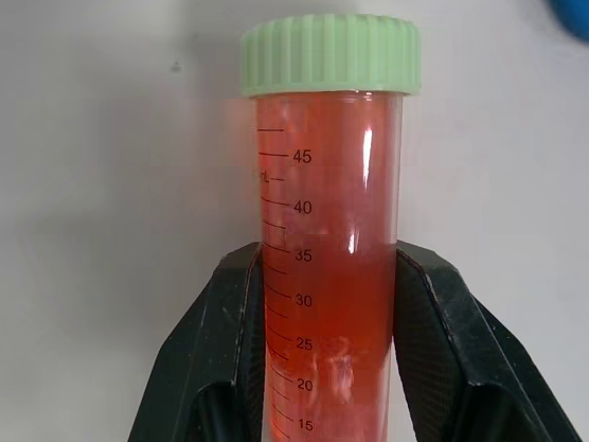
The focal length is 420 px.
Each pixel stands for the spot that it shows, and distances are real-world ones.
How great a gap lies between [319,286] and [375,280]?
12 mm

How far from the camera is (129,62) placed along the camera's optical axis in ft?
0.32

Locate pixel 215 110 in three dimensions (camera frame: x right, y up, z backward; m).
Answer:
(-0.018, 0.026, -0.097)

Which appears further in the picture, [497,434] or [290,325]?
[290,325]

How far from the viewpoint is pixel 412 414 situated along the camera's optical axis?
84 millimetres

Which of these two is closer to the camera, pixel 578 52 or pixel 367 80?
pixel 367 80

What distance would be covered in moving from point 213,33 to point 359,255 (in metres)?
0.06

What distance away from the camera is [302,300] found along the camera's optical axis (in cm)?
8.6

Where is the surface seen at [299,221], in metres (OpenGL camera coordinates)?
(0.001, 0.000, -0.083)

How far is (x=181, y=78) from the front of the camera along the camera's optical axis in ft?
0.32

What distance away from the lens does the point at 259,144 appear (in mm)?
90

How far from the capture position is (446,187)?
3.93 inches

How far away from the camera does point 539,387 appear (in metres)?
0.06

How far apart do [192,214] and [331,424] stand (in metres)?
0.06

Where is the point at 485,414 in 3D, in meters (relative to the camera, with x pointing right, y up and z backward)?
(0.028, -0.029, -0.062)

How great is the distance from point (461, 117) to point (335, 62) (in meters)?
0.04

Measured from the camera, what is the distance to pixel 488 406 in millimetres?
62

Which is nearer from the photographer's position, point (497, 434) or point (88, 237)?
point (497, 434)

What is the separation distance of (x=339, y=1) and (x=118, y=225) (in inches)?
2.92

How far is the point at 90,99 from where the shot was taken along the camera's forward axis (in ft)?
0.32

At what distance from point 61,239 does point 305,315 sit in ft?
0.21
